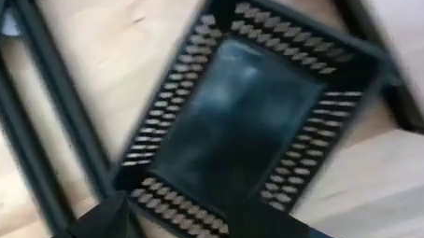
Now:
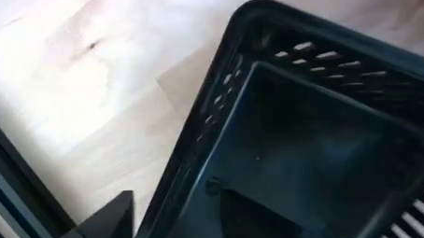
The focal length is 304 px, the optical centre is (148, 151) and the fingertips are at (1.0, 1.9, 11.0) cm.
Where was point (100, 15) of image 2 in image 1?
[144, 4]
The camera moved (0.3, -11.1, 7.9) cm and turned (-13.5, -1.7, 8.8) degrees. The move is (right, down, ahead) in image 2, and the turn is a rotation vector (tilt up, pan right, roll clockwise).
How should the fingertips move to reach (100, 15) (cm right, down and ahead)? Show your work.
Match in image 1: (144, 4)
Lens distortion: small
With the camera's turn undone = (144, 4) rotated by (13.5, 1.7, -8.8) degrees = (121, -95)
Parallax in y = -95 - 15 = -110 px
Pixels from centre = -95 - 151 = -246 px
Depth = (focal length * move down - pixels from centre * move ahead) / parallax = (304 * (-11.1) - (-246) * 7.9) / (-110) = (-3374.4 - (-1943.4)) / (-110) = -1431 / (-110) = 13.0 cm
Right of the camera = (x - centre x) * depth / focal length = (100 - 148) * 13.0 / 304 = -2.1 cm
Down from the camera = (y - centre y) * depth / focal length = (15 - 151) * 13.0 / 304 = -5.8 cm
Offset = (right, down, depth) - fingertips = (-2.1, -5.8, 13.0) - (1.0, 1.9, 11.0) = (-3.1, -7.7, 2.0) cm
Would closing now pinch that exact spot? no
